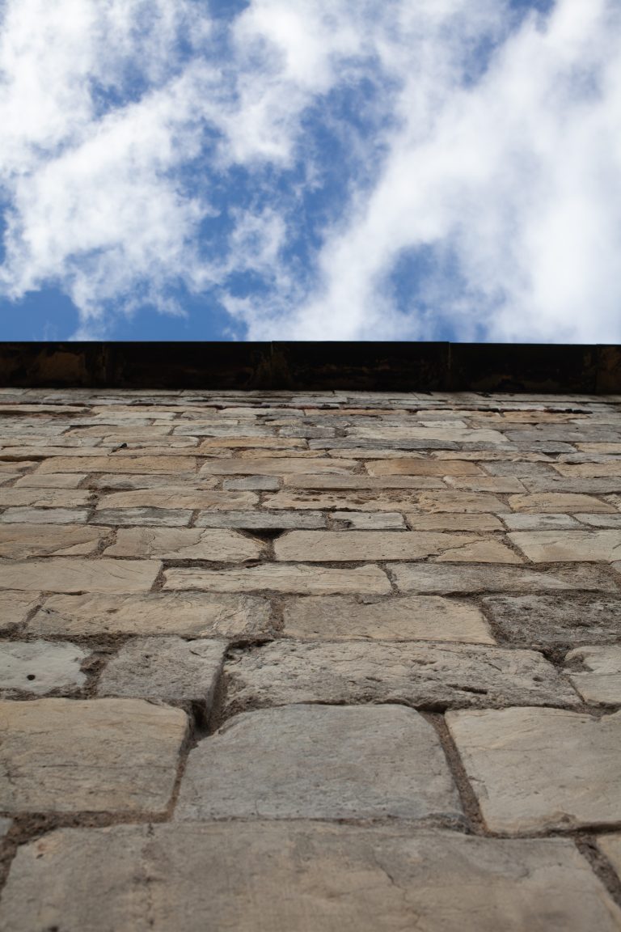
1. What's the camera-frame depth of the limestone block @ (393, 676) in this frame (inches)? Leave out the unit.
56.0
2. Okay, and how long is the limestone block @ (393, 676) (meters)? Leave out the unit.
0.470
